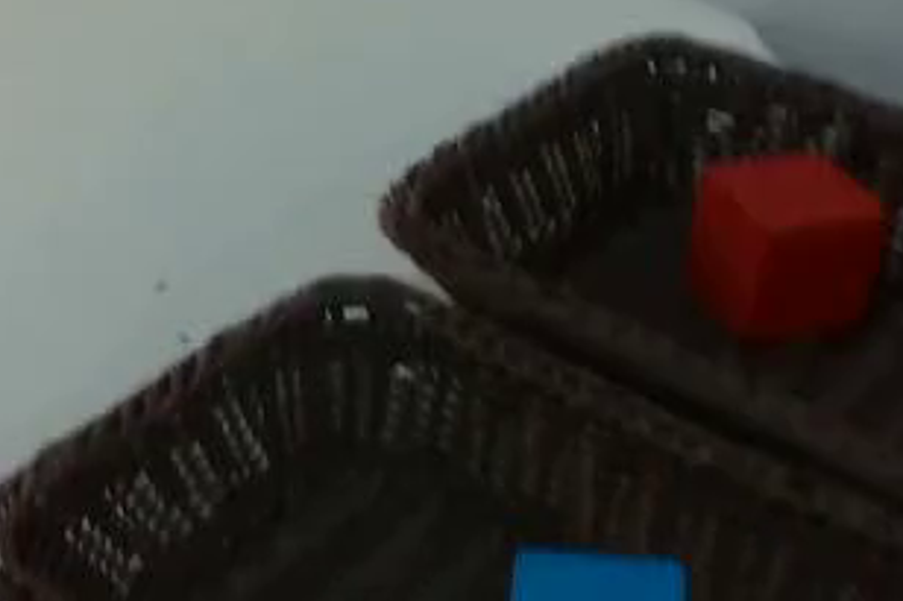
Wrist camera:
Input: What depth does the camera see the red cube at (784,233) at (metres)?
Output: 0.624
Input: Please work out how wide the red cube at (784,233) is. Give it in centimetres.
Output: 6.9
